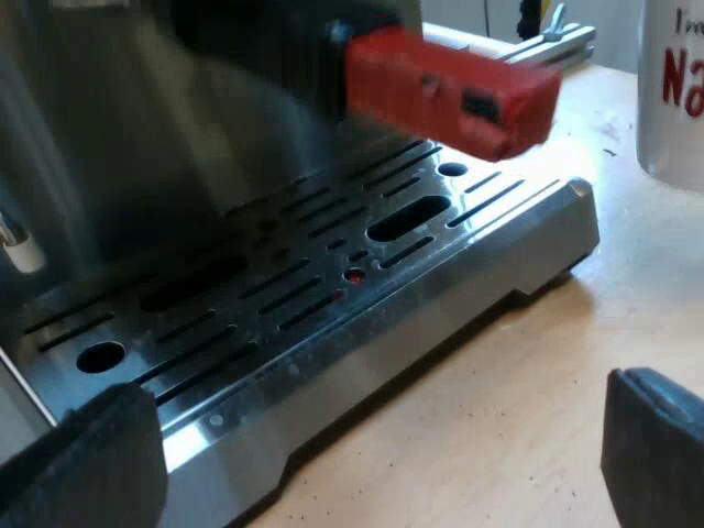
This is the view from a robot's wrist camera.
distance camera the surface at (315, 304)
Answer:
Close to 30.1 cm.
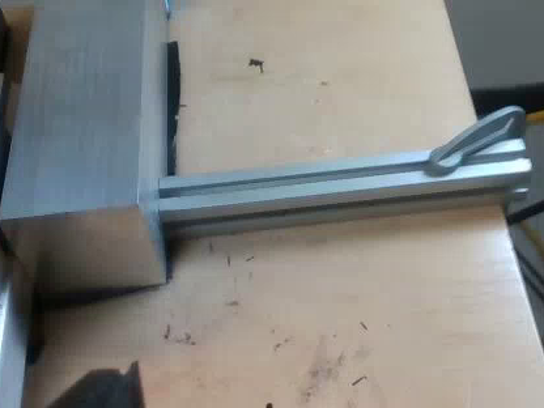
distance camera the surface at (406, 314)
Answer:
Close to 48.4 cm.
